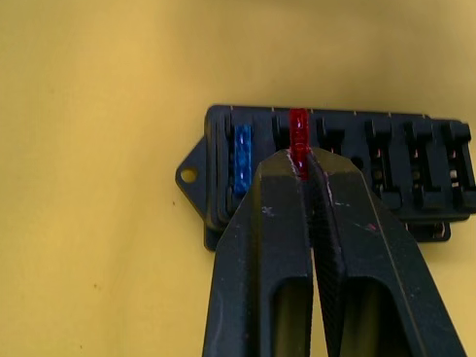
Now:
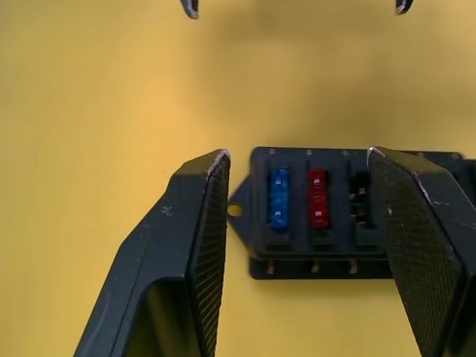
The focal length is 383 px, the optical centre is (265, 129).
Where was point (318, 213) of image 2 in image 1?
moved
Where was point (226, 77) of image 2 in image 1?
[214, 32]
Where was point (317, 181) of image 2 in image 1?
moved
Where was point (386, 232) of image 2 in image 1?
on the gripper
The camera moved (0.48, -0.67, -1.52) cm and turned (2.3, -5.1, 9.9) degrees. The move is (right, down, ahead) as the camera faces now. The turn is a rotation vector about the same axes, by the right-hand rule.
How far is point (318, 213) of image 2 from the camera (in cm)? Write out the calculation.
Match in image 1: it moved, so can't triangulate
Depth by eye ~ 13.1 cm
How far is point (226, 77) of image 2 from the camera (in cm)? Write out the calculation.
Match in image 1: (214, 32)
Lens distortion: small
With the camera's turn undone = (214, 32) rotated by (-2.3, 5.1, -9.9) degrees = (234, 56)
Disparity in y = 56 - 77 = -21 px
Pixels from centre = 56 - 129 = -73 px
Depth = (focal length * move down - pixels from centre * move ahead) / disparity = (383 * (-0.67) - (-73) * (-1.52)) / (-21) = (-256.61 - 110.96) / (-21) = -367.57 / (-21) = 17.5 cm
